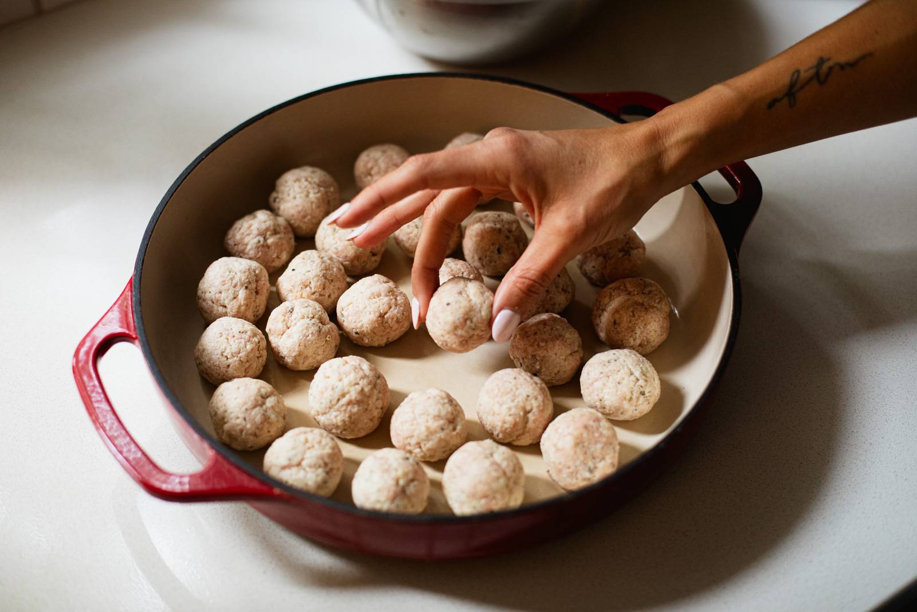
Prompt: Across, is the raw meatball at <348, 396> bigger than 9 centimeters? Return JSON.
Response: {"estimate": false}

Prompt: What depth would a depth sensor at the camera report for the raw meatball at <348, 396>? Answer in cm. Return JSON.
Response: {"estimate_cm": 49.1}

